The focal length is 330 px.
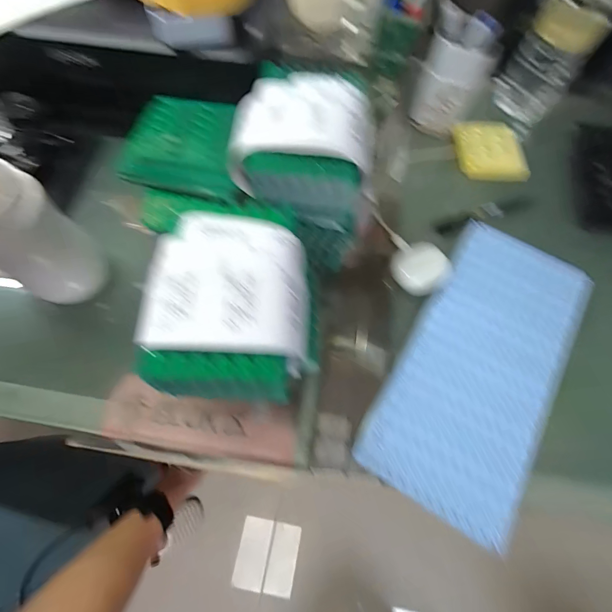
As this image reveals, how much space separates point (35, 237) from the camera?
302 mm

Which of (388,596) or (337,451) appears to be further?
(388,596)

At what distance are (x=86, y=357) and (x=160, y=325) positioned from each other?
0.739ft

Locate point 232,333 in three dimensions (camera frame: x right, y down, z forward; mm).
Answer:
(-45, 17, 205)

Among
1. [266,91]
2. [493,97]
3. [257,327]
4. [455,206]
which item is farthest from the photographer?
[493,97]

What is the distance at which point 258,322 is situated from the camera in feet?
0.690

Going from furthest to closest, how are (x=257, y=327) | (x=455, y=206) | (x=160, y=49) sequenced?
(x=455, y=206), (x=160, y=49), (x=257, y=327)

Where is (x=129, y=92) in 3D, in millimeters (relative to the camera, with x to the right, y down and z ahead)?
(-195, -236, 369)

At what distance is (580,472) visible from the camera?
0.313 m

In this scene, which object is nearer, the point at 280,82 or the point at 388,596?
the point at 280,82

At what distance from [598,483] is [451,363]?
0.167 m

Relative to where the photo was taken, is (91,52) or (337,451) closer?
(337,451)

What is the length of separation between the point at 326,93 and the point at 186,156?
159mm

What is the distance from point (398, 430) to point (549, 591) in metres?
1.221

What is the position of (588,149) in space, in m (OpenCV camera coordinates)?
(0.361, -0.200, 0.426)

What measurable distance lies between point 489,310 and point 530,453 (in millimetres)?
138

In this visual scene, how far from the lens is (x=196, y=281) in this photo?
215 mm

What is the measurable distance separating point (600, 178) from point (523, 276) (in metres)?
0.182

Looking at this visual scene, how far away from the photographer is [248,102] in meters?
0.286

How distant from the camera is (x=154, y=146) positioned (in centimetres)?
36.0

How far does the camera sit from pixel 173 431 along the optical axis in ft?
1.026

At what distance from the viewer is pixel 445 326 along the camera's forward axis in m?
0.342

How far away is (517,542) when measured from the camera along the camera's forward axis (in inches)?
44.74
